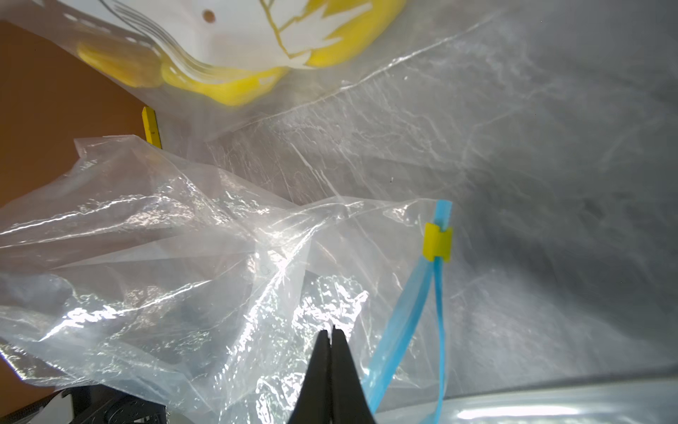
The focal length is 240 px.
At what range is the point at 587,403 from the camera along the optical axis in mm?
98

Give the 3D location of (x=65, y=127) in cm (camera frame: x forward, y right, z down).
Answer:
(43.4, -48.8, -13.5)

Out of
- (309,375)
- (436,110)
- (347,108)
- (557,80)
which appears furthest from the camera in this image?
(347,108)

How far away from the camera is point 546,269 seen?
0.332ft

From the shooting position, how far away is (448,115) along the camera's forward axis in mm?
119

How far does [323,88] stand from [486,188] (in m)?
0.120

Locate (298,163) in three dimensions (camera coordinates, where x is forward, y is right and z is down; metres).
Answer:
(0.196, -0.027, -0.033)

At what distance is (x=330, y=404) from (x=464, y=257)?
9.3 cm

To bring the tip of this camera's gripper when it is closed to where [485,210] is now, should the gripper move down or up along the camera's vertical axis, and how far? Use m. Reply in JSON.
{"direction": "up", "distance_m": 0.049}

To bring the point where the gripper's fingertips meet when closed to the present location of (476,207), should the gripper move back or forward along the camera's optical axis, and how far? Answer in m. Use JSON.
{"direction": "forward", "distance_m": 0.021}

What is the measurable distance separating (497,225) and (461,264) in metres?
0.025

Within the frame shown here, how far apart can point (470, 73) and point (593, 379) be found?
13.1 cm

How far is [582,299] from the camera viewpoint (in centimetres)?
9.5

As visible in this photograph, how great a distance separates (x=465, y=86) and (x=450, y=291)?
9.8 centimetres

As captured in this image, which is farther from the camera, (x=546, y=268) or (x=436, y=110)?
(x=436, y=110)

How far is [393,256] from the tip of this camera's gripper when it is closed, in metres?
0.069

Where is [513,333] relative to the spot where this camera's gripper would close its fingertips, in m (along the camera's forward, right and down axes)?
(0.017, 0.085, 0.005)

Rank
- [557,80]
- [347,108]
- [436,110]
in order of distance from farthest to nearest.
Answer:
[347,108] → [436,110] → [557,80]

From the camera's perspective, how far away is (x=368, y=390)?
0.169 meters

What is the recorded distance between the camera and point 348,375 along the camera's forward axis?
70 millimetres

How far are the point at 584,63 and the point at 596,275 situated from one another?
0.075 metres

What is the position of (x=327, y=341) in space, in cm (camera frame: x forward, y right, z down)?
(8.4, -0.2, 4.4)

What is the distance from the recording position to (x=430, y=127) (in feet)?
0.411

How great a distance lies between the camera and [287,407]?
0.648 feet

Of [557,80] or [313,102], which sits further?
[313,102]

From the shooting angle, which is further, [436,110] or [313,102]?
[313,102]

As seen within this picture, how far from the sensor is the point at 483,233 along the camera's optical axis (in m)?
0.115
